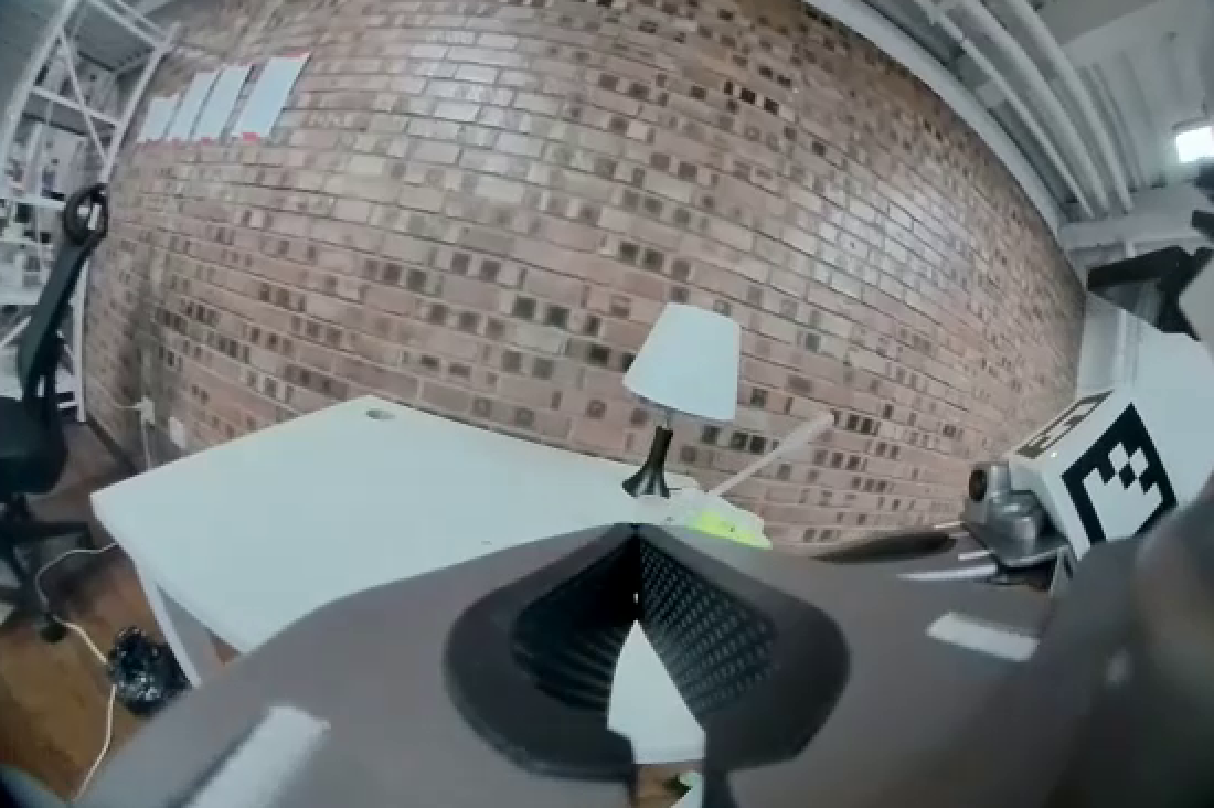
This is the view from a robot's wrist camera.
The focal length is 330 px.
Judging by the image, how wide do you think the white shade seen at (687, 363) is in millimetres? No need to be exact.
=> 169 millimetres.
